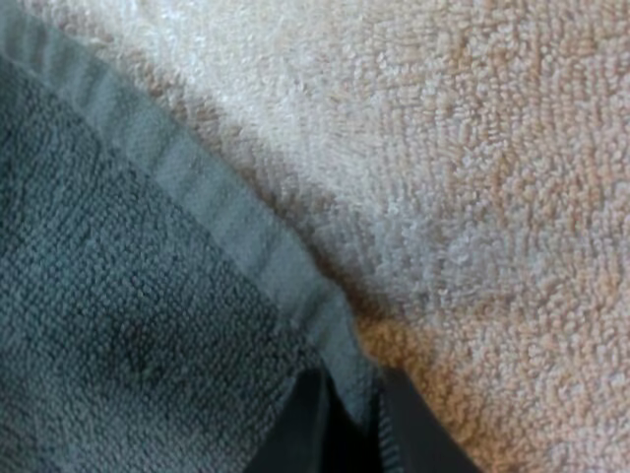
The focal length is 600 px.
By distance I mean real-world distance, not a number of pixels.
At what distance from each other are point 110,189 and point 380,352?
72 mm

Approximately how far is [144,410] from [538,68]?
114mm

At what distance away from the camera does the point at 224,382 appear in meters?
0.134

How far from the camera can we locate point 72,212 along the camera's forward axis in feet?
0.449

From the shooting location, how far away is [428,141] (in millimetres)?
133

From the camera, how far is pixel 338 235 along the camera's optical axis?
139 mm

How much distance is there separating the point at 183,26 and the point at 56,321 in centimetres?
7.3

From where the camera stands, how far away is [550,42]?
127 millimetres

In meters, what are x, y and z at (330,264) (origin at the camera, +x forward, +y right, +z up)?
(0.140, 0.002, -0.004)

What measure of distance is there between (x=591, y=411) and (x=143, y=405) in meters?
0.102

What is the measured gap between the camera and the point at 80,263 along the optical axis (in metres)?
0.136

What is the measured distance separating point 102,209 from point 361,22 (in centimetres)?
7.2

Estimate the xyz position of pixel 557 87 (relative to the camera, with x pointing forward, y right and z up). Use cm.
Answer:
(12.8, 5.0, 3.4)

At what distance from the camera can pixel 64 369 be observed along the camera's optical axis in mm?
137

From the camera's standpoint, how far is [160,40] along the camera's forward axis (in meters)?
0.139

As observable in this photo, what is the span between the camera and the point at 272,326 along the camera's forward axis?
0.432 ft

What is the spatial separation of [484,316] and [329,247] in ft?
0.128

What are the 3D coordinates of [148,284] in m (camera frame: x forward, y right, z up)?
(0.135, -0.039, -0.009)
